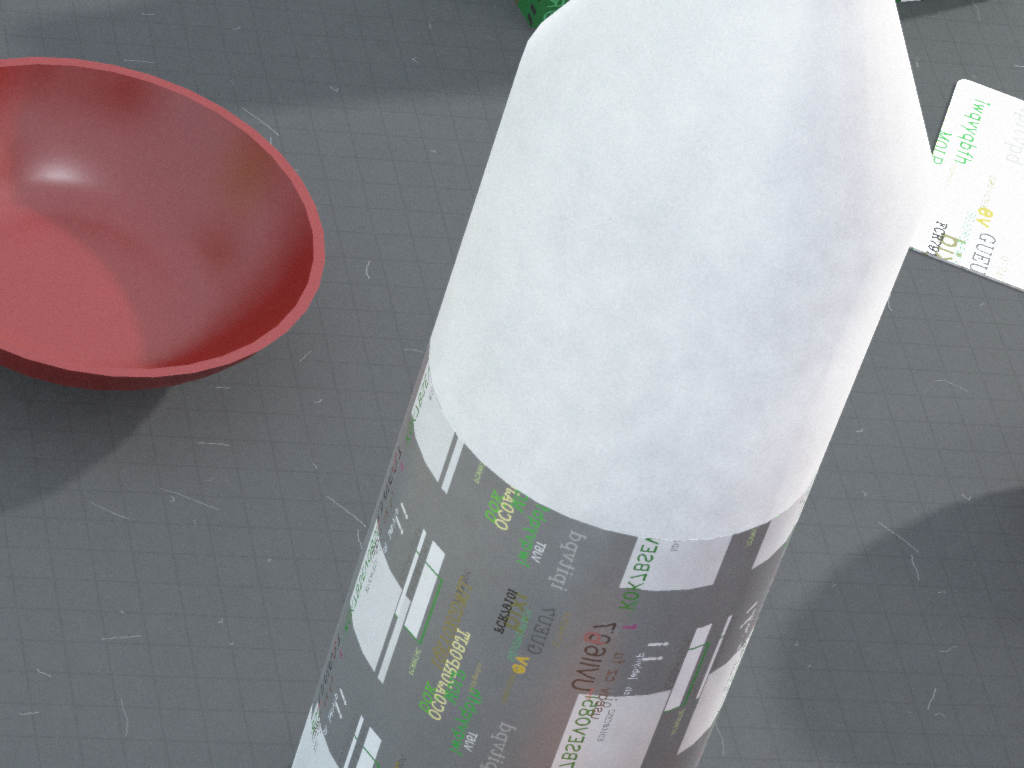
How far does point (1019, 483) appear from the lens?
49.49 inches

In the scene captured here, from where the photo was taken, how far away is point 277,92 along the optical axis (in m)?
1.300

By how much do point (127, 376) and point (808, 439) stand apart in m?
0.242

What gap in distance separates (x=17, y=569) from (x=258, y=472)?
3.01 inches

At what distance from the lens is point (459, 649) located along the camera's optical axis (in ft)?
3.296

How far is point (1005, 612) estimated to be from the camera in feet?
3.996

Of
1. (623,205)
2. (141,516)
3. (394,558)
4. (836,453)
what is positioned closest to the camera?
(623,205)

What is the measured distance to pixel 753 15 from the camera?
2.984ft

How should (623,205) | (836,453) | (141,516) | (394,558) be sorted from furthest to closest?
(836,453) → (141,516) → (394,558) → (623,205)

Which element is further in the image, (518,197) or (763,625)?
(763,625)

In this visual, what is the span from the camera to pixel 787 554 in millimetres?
1213

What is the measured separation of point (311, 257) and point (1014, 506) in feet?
0.662

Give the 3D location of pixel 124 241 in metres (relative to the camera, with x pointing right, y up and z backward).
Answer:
(-0.102, 0.038, -1.232)

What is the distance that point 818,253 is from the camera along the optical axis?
925mm

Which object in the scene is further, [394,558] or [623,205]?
[394,558]

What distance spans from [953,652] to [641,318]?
11.57 inches

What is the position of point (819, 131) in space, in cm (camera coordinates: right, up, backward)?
(6.0, 5.0, -91.8)

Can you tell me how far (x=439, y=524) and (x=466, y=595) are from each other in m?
0.016

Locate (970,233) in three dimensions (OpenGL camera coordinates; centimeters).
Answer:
(13.1, 4.3, -133.1)

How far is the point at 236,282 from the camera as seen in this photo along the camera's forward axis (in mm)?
1222

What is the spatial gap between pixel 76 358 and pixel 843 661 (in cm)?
21.0

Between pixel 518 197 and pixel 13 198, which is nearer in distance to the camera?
pixel 518 197

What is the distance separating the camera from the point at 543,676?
3.281ft
